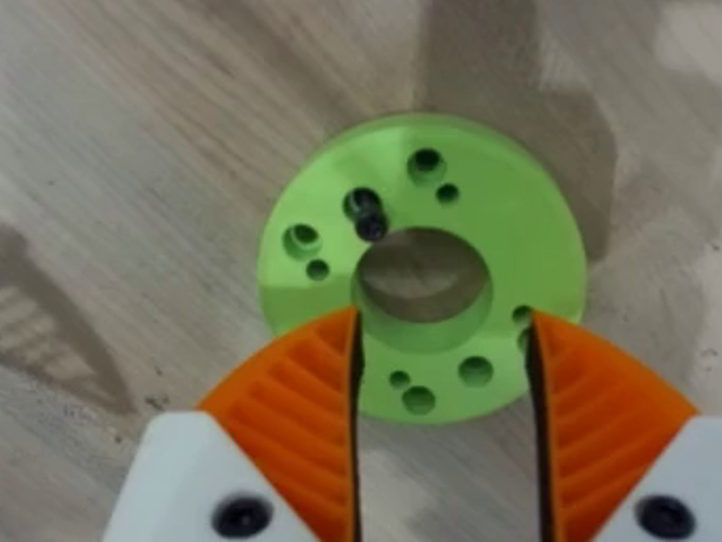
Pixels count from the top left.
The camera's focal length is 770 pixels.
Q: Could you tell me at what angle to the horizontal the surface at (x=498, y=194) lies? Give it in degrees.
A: 2
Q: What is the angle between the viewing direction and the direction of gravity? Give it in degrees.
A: 25
